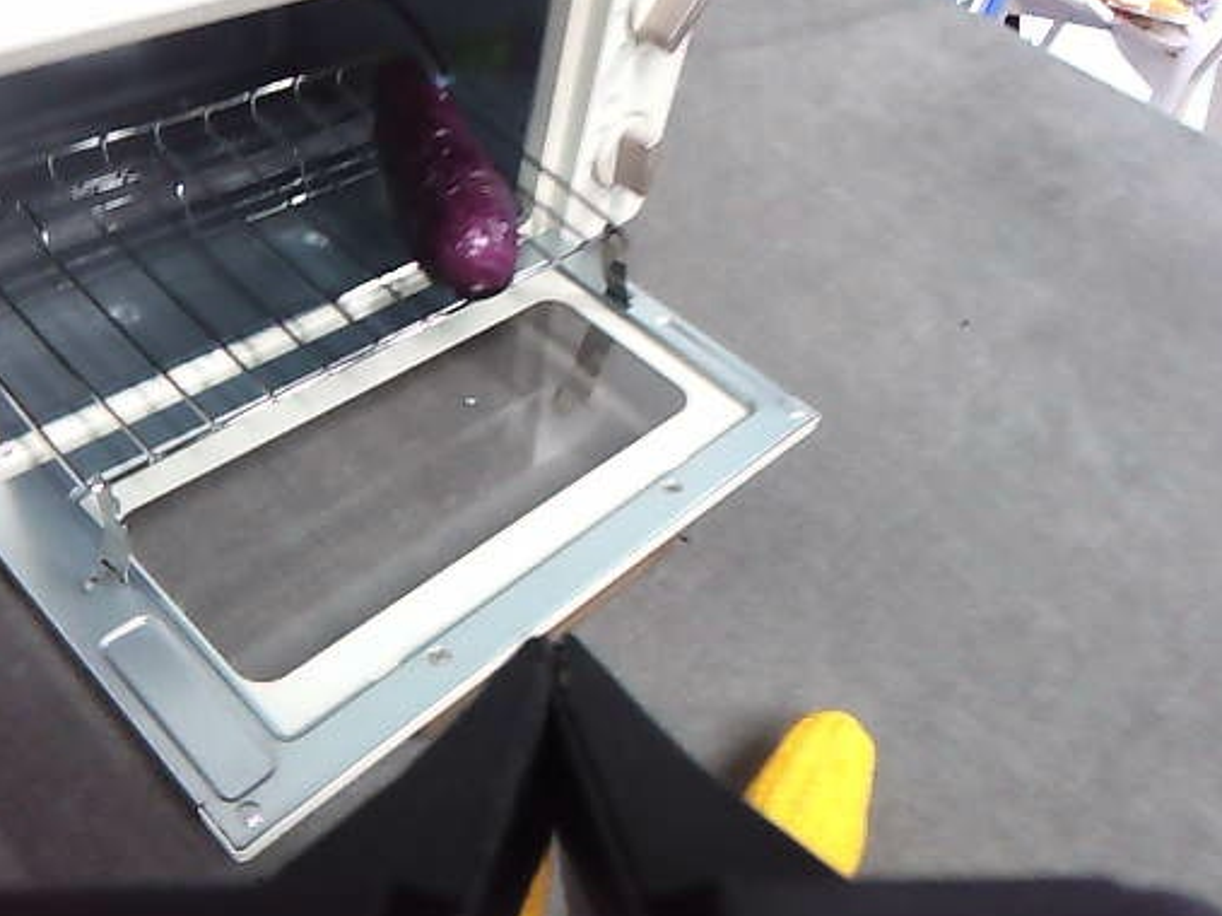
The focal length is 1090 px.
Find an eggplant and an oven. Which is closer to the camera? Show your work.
Eggplant: pixel (454, 203), depth ~ 40.3 cm
Oven: pixel (95, 271), depth ~ 48.3 cm
Depths: 40.3 < 48.3
Closer to the camera: eggplant
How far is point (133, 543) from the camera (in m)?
0.421
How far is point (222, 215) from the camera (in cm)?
52.2
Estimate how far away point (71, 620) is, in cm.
34.3
